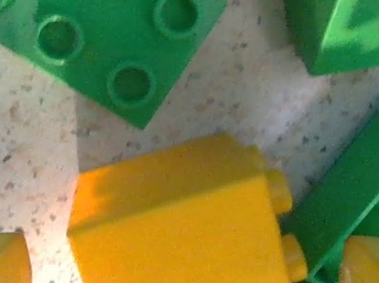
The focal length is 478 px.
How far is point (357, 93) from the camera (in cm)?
12.2
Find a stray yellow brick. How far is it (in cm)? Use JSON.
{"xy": [175, 255], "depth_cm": 8.9}
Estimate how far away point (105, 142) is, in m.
0.116
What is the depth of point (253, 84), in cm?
11.8
